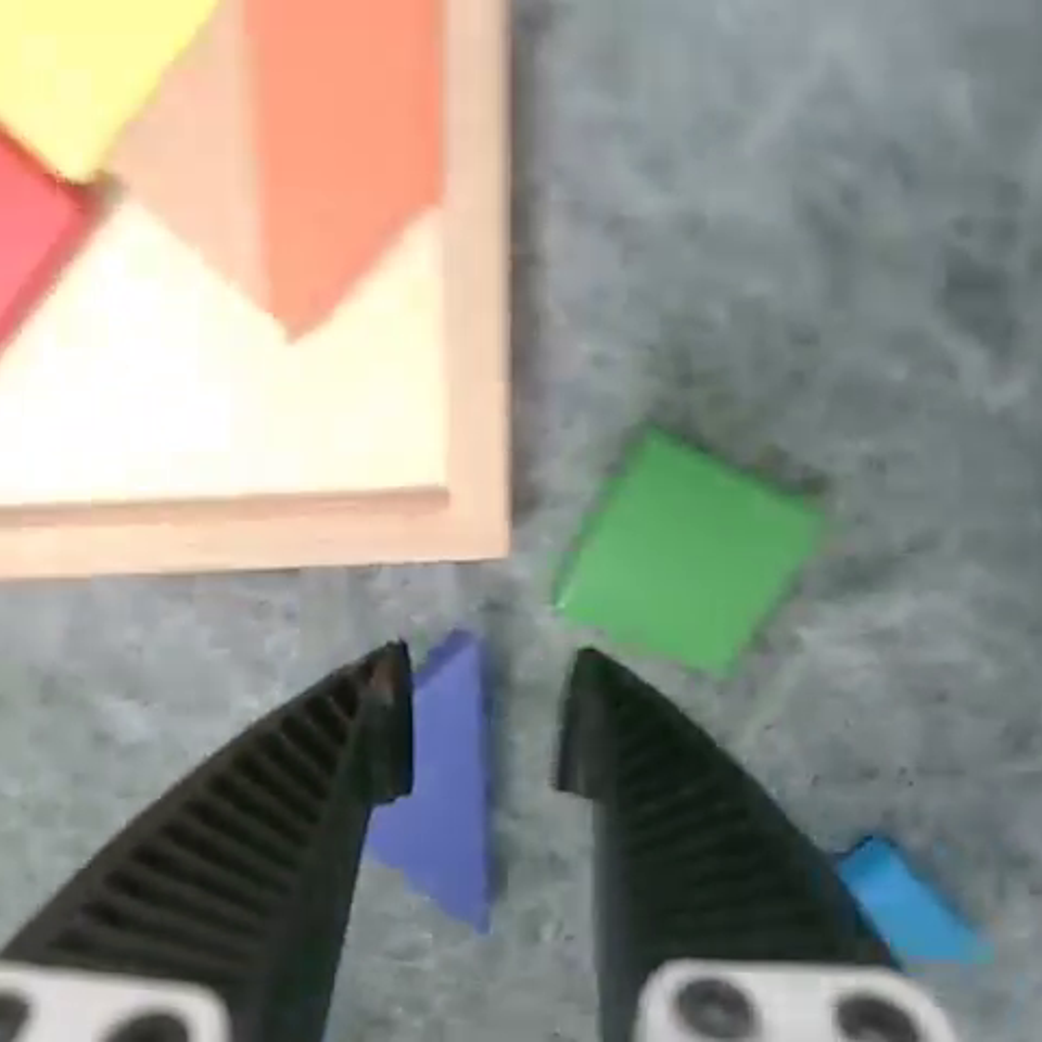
Input: To pick up the green square, how wide is it across?
Output: 1.4 inches.
Input: Give the 3D distance separating the dark blue triangle located at x=441, y=758 and the green square located at x=684, y=545.
Output: 2.3 inches.
